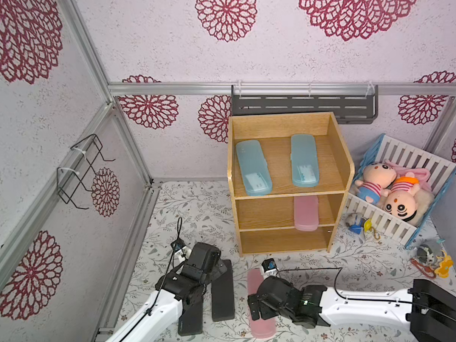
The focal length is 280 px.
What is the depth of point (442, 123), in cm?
104.8
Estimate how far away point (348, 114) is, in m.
0.964
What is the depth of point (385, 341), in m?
0.820
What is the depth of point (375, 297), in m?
0.514
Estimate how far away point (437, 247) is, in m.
0.950
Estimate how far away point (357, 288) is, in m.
0.925
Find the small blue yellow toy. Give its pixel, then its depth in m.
(365, 224), 1.040 m
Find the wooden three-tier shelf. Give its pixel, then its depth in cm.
(266, 225), 87.7 cm
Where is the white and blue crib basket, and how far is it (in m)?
(396, 183), 1.046 m
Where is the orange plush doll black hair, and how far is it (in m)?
(405, 200), 0.985 m
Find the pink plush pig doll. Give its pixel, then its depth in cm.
(377, 177), 105.0 cm
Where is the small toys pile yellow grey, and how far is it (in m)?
(430, 264), 0.964 m
